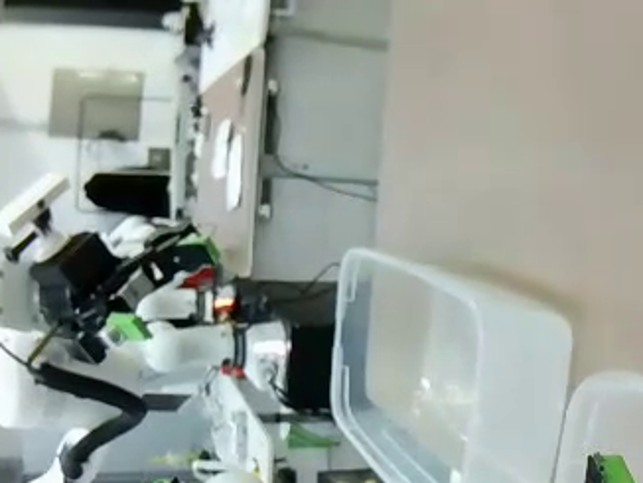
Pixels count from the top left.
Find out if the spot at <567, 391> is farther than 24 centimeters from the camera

yep

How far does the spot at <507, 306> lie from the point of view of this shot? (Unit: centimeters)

Approximately 54.1 centimeters.

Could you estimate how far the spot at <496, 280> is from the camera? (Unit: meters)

0.685 meters from the camera.

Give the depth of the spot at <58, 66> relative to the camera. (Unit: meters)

I'd say 4.872 meters.

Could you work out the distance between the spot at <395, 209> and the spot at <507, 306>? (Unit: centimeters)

roughly 40.9 centimeters

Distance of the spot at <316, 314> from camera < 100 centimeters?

nope

